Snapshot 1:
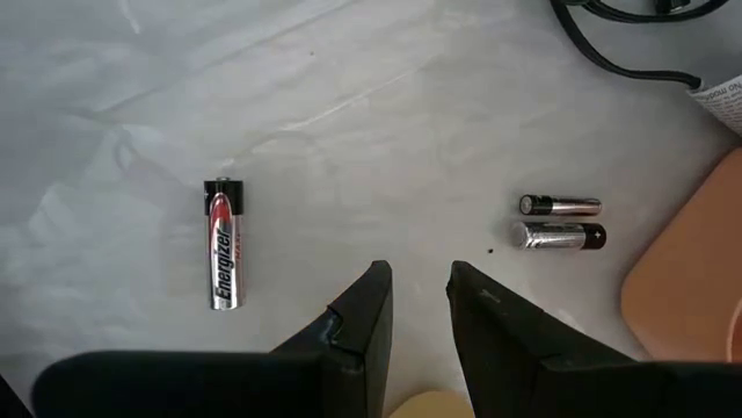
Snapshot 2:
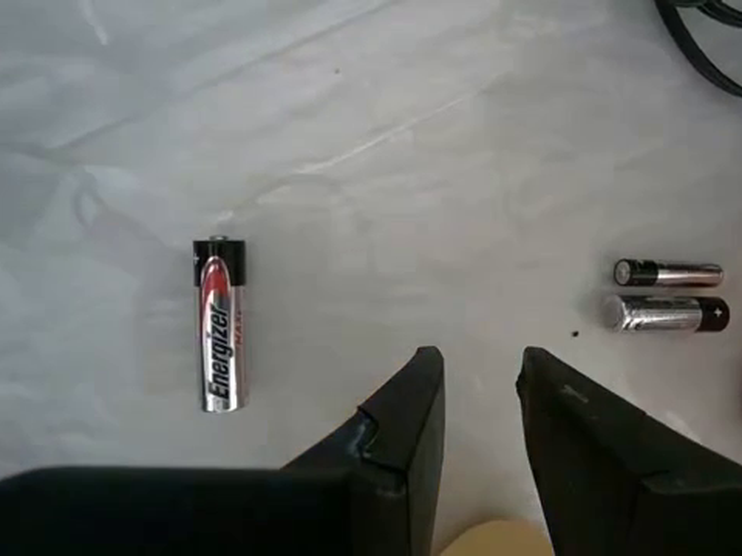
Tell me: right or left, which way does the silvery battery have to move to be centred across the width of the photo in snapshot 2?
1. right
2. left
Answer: 1
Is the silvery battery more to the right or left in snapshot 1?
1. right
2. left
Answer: 2
